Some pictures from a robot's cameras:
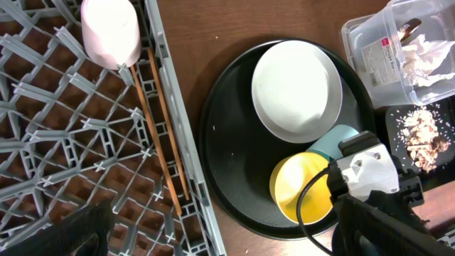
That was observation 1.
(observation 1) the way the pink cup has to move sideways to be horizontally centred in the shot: right.
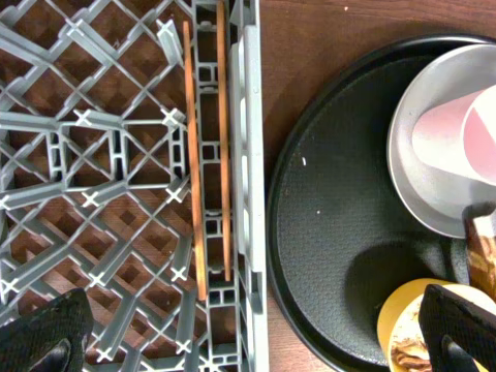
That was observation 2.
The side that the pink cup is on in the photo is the right.
